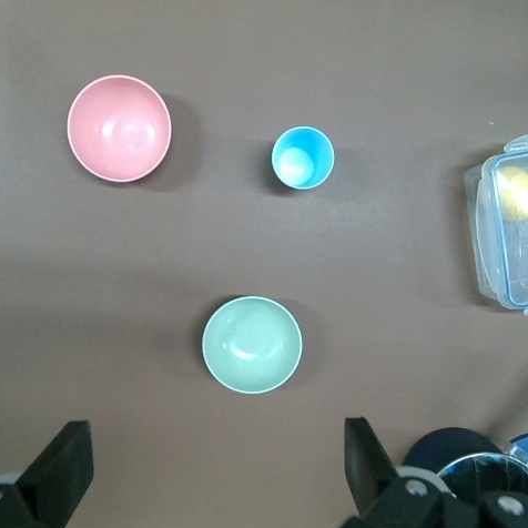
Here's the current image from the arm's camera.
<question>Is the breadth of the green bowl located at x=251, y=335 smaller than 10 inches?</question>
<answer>Yes.</answer>
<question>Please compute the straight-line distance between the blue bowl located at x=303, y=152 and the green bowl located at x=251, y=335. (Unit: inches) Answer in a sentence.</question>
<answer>The distance is about 10.7 inches.</answer>
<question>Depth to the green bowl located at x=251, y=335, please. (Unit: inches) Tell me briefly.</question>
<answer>Maybe 24.6 inches.</answer>
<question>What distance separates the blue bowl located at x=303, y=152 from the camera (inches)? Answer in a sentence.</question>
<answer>It's roughly 23.6 inches from the lens.</answer>
